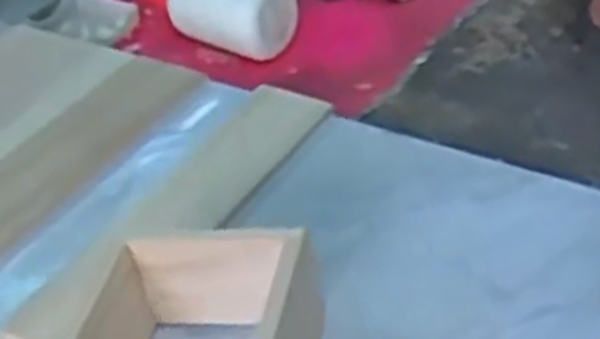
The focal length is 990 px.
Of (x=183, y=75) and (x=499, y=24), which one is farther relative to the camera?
(x=499, y=24)

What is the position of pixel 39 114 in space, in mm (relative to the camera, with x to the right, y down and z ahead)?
(-178, -38, 673)

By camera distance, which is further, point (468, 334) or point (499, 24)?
point (499, 24)

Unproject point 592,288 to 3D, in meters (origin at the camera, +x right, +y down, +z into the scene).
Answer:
(0.157, 0.064, 0.531)

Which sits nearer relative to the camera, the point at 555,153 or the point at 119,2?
the point at 555,153

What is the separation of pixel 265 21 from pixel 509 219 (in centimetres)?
25.8

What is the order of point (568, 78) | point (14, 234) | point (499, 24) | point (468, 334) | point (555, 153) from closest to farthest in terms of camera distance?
point (468, 334) < point (14, 234) < point (555, 153) < point (568, 78) < point (499, 24)

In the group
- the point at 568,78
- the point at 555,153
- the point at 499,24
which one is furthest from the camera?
the point at 499,24

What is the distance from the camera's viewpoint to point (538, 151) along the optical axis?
0.654 m

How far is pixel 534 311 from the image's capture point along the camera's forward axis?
52.2cm

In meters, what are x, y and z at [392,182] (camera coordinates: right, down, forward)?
(0.058, 0.008, 0.616)

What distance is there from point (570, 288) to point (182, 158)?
25.4 cm

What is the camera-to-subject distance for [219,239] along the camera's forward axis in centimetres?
47.9

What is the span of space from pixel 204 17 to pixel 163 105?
11.6 centimetres

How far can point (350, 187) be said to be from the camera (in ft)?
2.012

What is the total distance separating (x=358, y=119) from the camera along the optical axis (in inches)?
26.90

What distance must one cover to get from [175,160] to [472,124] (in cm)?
20.7

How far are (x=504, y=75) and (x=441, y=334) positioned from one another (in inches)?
11.18

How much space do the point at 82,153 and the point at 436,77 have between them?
26.8 centimetres

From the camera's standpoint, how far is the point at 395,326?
51.6 cm

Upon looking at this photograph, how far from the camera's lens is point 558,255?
0.551m

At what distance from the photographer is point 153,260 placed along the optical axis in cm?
49.3

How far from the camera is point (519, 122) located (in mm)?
681
